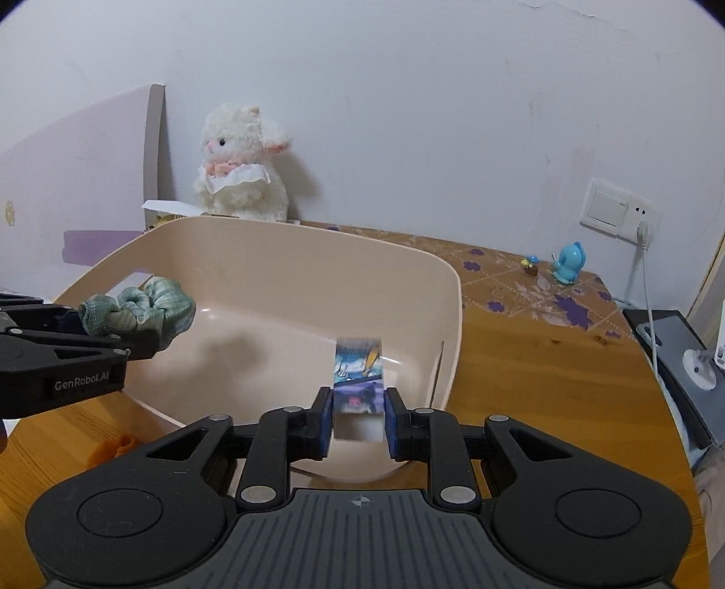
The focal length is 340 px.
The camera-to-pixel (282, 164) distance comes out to 21.5 in.
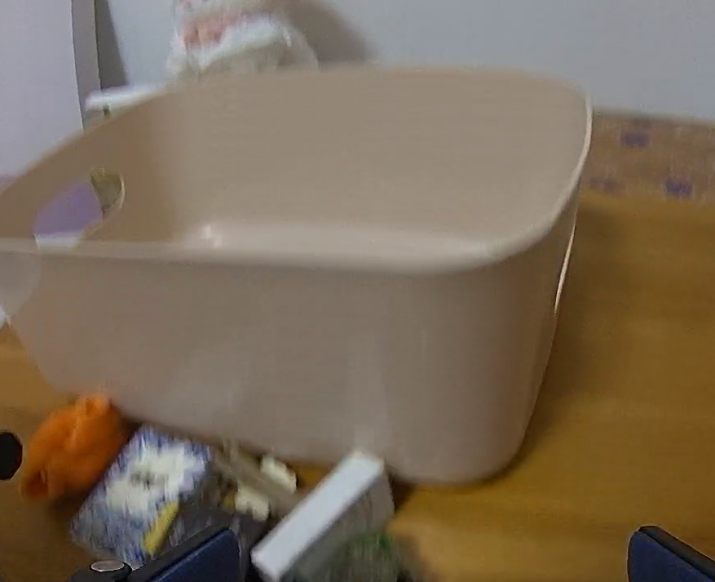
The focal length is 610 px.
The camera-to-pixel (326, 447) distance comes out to 9.4 in.
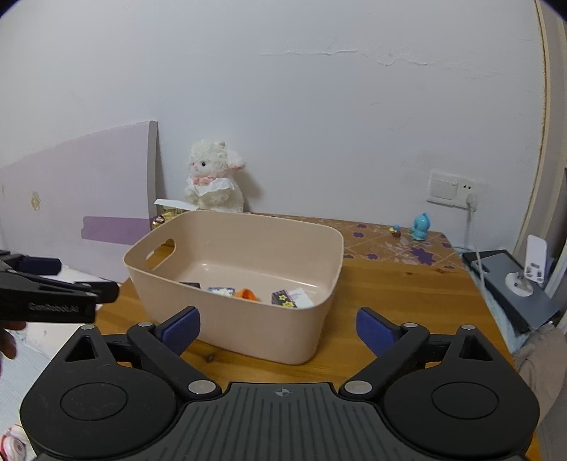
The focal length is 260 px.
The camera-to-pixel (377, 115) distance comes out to 22.7 in.
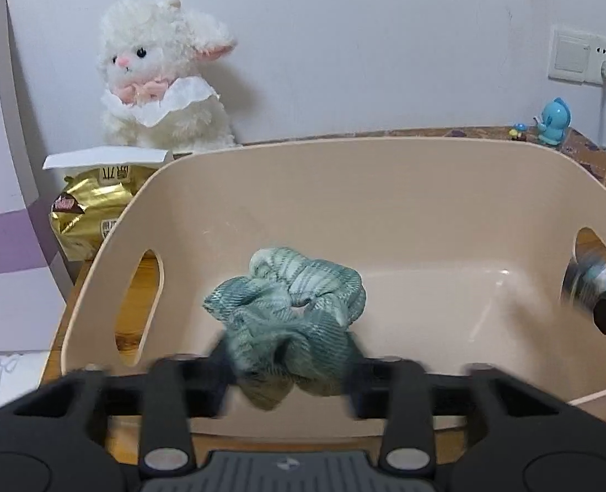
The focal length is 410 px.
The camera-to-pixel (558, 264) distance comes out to 10.7 in.
